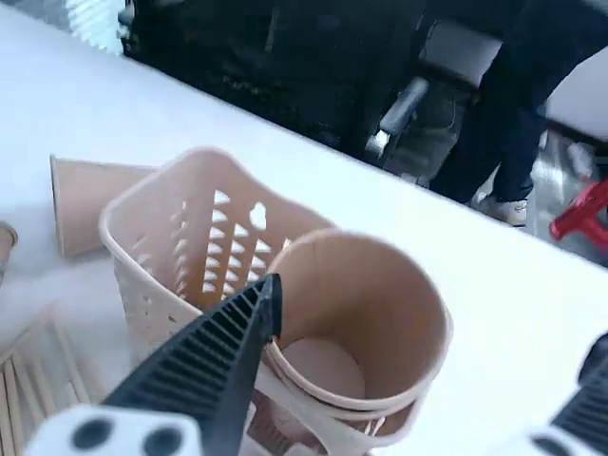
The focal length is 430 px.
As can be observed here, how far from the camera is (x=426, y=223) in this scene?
464 mm

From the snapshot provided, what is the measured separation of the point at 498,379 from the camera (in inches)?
14.15

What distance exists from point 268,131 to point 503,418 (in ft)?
1.22

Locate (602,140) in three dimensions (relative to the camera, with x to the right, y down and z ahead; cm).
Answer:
(140.8, -37.6, 199.9)

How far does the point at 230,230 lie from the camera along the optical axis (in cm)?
28.3

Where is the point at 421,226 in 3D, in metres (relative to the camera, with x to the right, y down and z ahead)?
(0.131, 0.006, 0.460)

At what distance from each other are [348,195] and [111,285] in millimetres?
251

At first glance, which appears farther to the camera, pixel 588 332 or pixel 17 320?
pixel 588 332

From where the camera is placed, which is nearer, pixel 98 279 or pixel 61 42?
pixel 98 279

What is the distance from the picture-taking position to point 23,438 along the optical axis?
0.26 meters

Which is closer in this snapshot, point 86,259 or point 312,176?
point 86,259

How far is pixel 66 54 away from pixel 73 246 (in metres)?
0.33

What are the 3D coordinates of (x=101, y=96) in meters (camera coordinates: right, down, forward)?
(-0.226, -0.143, 0.496)

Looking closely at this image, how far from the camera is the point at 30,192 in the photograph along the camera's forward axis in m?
0.39

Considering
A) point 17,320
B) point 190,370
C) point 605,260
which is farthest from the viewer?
point 605,260

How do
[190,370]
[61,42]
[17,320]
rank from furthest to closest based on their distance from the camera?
[61,42]
[17,320]
[190,370]

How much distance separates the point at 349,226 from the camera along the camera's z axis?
439 millimetres

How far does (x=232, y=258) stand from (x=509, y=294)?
0.938ft

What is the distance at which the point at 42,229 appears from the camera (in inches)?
14.34

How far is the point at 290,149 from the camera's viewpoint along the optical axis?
50.0 cm

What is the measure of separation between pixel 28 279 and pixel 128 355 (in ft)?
0.34

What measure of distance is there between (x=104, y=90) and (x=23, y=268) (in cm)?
25.2

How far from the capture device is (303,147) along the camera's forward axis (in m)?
0.51
